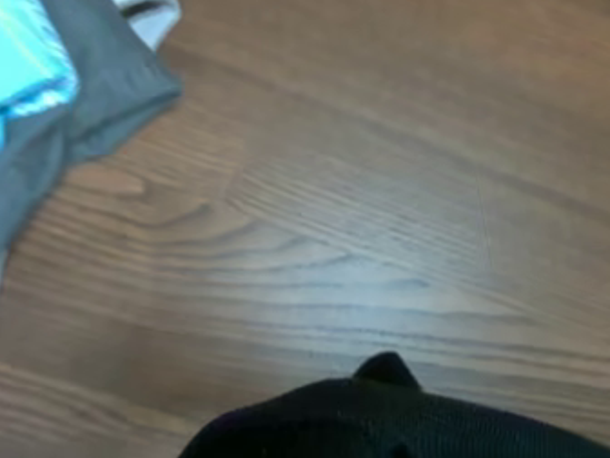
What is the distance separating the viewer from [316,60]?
392 millimetres

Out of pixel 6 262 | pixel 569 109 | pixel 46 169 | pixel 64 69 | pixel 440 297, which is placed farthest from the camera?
pixel 569 109

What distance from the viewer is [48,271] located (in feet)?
1.142

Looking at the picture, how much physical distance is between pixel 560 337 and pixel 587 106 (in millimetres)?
170

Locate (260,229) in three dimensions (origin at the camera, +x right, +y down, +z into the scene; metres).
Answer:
(-0.026, 0.001, 0.369)

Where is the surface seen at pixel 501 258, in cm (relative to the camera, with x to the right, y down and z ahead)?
(13.4, 2.0, 39.0)

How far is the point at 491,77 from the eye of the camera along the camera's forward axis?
0.410 m

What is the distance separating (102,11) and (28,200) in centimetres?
10.3

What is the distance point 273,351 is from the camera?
35.9 cm

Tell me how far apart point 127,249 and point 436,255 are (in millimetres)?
192

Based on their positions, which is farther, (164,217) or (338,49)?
(338,49)

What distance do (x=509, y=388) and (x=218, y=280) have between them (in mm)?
201

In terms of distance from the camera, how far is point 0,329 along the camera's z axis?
34.0 centimetres

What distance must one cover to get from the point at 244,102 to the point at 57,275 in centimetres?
15.1

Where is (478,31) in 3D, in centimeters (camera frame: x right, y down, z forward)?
(12.4, -14.0, 41.4)

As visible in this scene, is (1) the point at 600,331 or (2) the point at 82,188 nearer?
(2) the point at 82,188

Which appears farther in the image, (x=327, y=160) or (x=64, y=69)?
(x=327, y=160)

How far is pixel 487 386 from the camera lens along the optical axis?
37.5 centimetres

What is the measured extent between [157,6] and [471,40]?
210mm

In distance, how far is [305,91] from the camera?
38.8cm

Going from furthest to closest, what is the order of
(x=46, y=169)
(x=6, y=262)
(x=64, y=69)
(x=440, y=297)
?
(x=440, y=297) > (x=6, y=262) > (x=46, y=169) > (x=64, y=69)

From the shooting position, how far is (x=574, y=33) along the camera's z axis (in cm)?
42.6

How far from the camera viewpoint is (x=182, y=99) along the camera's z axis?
0.375 m
